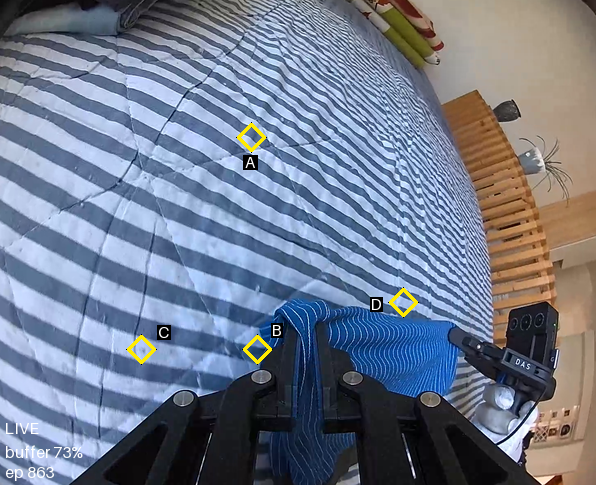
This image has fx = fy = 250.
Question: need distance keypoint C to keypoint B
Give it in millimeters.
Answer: 72 millimetres

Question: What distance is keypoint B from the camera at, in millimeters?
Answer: 147 millimetres

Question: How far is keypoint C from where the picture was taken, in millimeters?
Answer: 104 millimetres

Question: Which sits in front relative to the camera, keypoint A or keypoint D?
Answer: Keypoint A

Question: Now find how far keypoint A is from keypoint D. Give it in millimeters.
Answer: 235 millimetres

